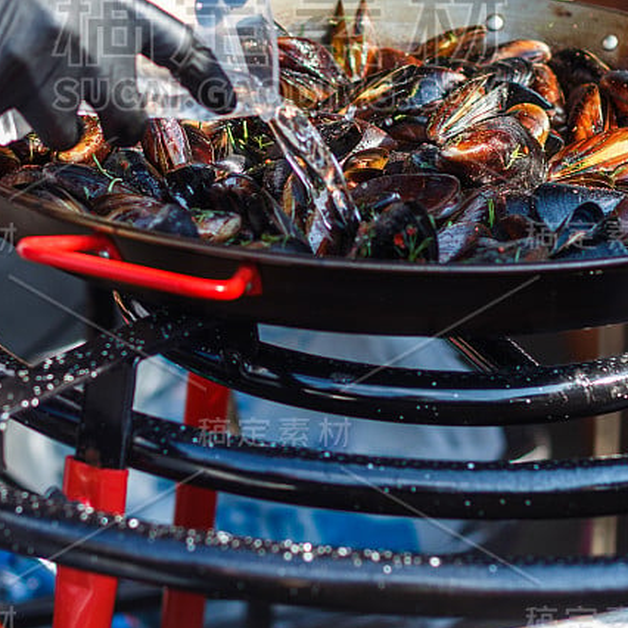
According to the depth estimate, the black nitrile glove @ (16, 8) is 31.7 inches from the camera.
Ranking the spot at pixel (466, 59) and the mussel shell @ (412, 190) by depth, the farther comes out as the spot at pixel (466, 59).
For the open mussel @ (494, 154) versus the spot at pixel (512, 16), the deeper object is the spot at pixel (512, 16).
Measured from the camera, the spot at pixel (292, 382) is 34.0 inches away.
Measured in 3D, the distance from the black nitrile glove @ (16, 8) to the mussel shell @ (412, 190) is 8.6 inches.
